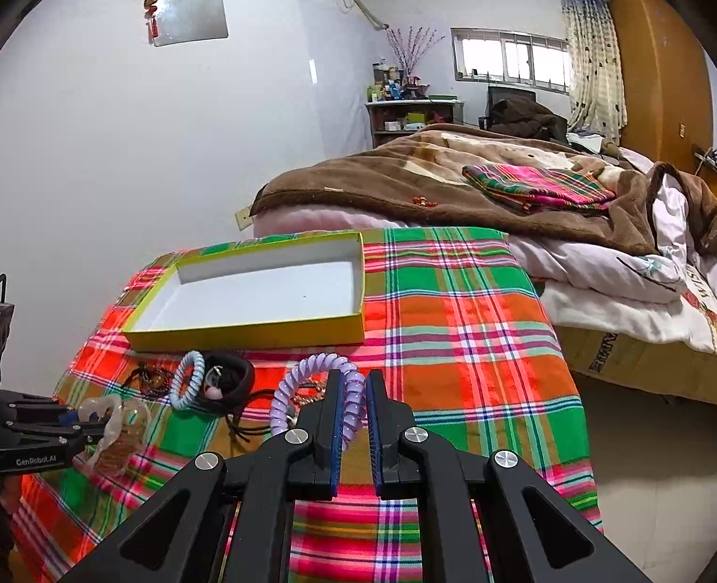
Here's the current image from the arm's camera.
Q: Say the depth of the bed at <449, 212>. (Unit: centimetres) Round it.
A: 50
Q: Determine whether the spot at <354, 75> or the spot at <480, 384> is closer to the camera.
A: spot at <480, 384>
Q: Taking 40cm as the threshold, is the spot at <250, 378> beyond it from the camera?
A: No
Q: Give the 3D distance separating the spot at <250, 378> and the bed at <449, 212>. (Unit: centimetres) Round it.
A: 44
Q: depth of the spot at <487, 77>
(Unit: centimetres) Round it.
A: 182
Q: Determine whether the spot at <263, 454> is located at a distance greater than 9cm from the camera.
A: No
